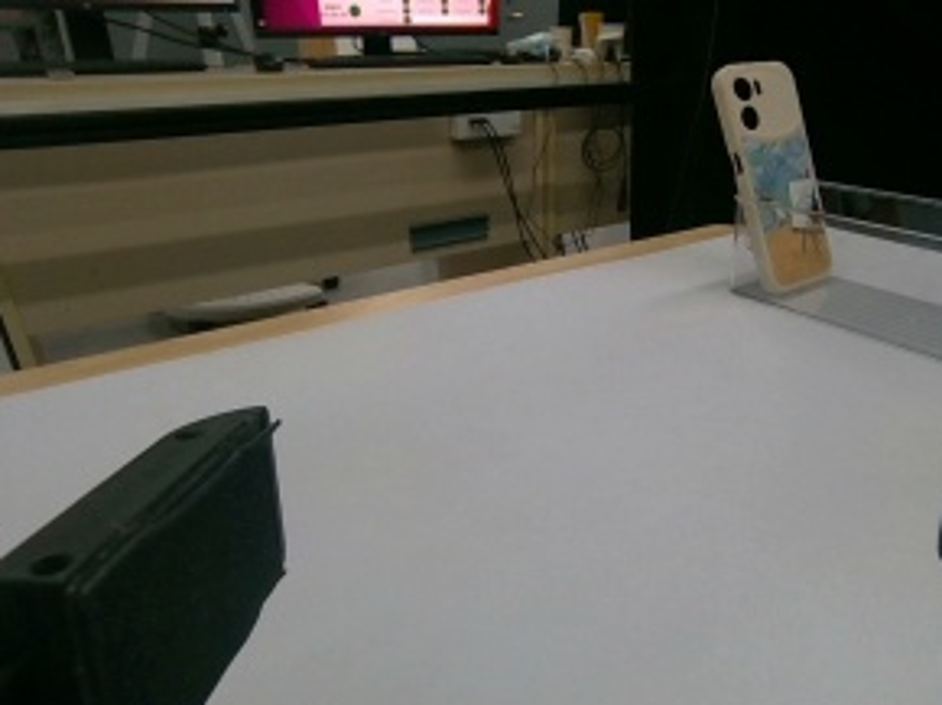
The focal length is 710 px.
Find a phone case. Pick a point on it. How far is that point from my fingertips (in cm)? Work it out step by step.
Where the fingertips would meet: at (594, 436), depth ≈ 11.4 cm
Phone case: at (774, 180), depth ≈ 51.7 cm
Forward = object depth - fingertip depth = 51.7 - 11.4 = 40.3 cm
Right of the fingertips ≈ 16.7 cm
Down from the fingertips ≈ -16.2 cm
Total distance = sqrt(forward^2 + right^2 + down^2) = sqrt(40.3^2 + 16.7^2 + (-16.2)^2) = 46.5 cm
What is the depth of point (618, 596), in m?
0.25
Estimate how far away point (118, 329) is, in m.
1.50
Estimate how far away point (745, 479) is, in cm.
31.3
